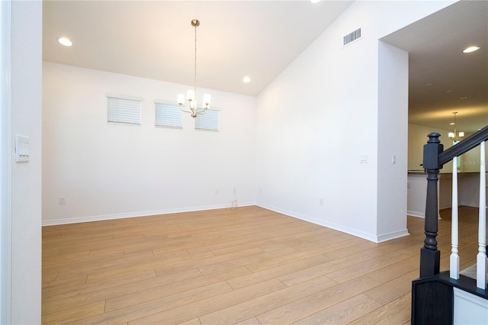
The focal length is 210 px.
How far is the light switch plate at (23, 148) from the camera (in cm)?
95.3
